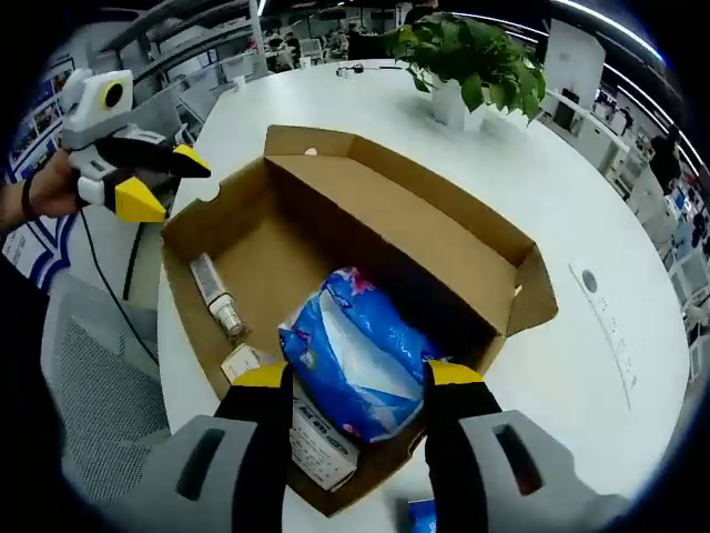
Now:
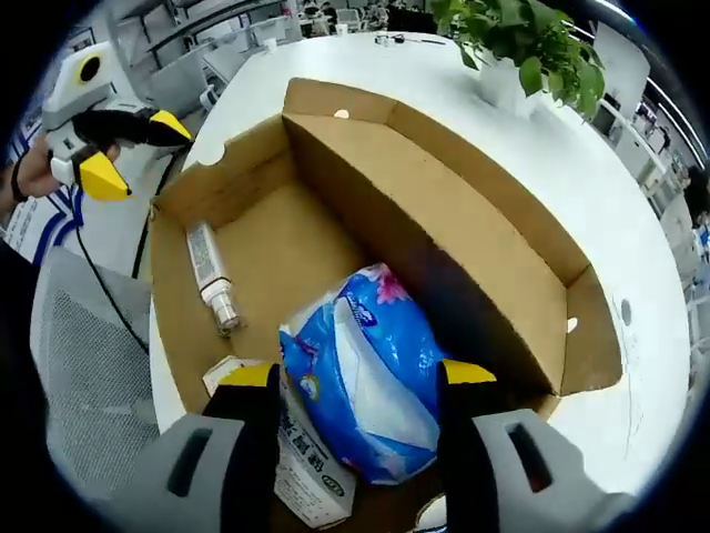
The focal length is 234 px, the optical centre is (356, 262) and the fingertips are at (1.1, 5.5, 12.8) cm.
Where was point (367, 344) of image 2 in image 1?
[347, 321]
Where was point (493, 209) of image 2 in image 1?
[440, 214]
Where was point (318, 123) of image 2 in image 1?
[293, 162]
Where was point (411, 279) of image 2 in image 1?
[376, 274]
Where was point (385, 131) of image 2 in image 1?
[347, 162]
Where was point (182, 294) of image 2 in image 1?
[194, 309]
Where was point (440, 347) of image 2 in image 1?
[407, 323]
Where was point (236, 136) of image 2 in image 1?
[229, 176]
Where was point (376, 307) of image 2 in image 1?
[351, 297]
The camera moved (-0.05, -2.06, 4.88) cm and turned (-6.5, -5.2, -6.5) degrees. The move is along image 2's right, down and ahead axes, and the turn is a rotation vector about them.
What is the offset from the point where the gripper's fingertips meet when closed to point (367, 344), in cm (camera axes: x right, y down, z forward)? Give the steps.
Match in image 1: (347, 321)
Lens distortion: small
With the camera's turn undone = (347, 321) rotated by (6.5, 5.2, 6.5) degrees = (363, 293)
Disparity in y = 293 - 344 = -51 px
Pixels from centre = 293 - 262 = 31 px
Depth = (focal length * move down - pixels from centre * move ahead) / disparity = (234 * (-2.06) - 31 * 4.88) / (-51) = (-482.04 - 151.28) / (-51) = -633.32 / (-51) = 12.4 cm
Right of the camera ≈ 0.6 cm
Down from the camera ≈ 4.6 cm
Offset = (right, down, depth) - fingertips = (0.6, 4.6, 12.4) - (1.1, 5.5, 12.8) = (-0.5, -0.9, -0.4) cm
Would closing now pinch that exact spot? yes
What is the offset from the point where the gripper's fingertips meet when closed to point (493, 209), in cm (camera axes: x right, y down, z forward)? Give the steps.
Match in image 1: (440, 214)
Lens distortion: too large to triangulate
Depth ≈ 20.2 cm
Right of the camera ≈ 13.8 cm
Down from the camera ≈ -5.3 cm
Offset = (right, down, depth) - fingertips = (13.8, -5.3, 20.2) - (1.1, 5.5, 12.8) = (12.7, -10.8, 7.4) cm
Would closing now pinch that exact spot? no
